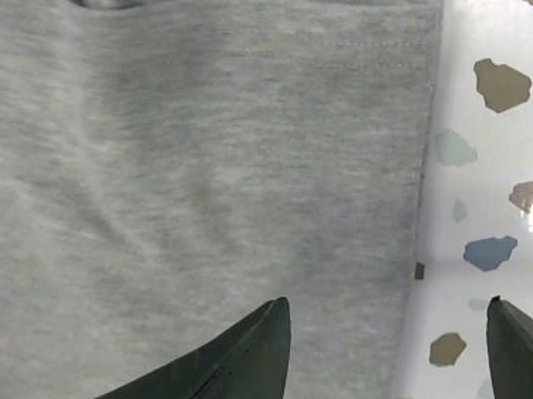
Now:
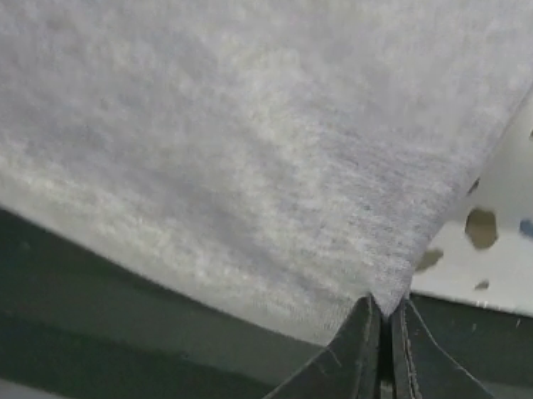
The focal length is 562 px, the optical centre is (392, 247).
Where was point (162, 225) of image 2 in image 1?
out of view
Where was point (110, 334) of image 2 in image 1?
out of view
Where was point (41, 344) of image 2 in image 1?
out of view
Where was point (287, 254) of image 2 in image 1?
out of view
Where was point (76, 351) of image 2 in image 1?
out of view
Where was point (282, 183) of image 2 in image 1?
out of view
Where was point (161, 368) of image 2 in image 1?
out of view
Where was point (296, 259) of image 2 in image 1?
out of view
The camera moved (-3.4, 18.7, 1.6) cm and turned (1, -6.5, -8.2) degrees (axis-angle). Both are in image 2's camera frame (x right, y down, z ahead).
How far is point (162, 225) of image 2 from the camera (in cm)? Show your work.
Same point in image 1: out of view, so can't triangulate
Estimated depth ~ 16.8 cm
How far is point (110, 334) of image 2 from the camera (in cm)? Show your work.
Same point in image 1: out of view, so can't triangulate
Estimated depth ~ 30.7 cm
